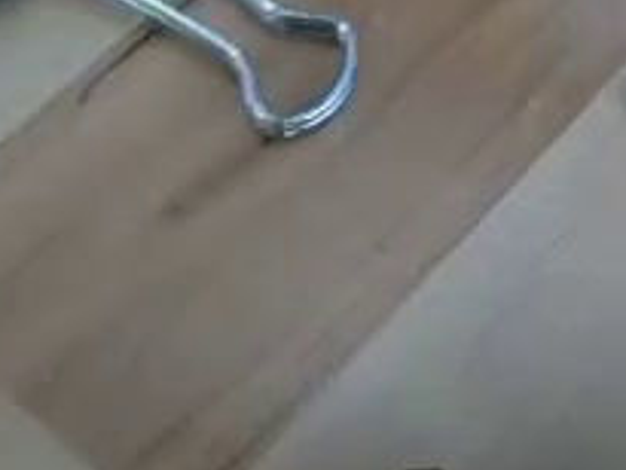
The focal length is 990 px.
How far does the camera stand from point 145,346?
0.370 feet

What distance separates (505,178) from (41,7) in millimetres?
55

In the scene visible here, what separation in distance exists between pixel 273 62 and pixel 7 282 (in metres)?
0.038

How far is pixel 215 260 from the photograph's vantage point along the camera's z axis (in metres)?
0.116

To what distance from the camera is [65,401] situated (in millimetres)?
111

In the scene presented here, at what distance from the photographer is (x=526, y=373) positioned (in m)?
0.113

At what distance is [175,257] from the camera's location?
0.115 metres

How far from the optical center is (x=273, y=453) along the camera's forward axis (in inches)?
4.32

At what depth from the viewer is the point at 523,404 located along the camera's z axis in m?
0.112

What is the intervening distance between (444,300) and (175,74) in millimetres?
40

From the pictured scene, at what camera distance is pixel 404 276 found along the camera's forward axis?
0.379ft

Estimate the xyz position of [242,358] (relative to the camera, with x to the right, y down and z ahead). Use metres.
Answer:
(-0.007, 0.014, 0.113)

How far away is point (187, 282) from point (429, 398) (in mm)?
29

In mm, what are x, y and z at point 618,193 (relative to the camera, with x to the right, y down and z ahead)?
(37, -5, 119)

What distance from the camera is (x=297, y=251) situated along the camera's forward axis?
0.116 m

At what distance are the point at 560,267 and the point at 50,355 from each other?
0.057 meters

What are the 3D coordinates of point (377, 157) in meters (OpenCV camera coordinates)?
(0.008, -0.009, 0.119)
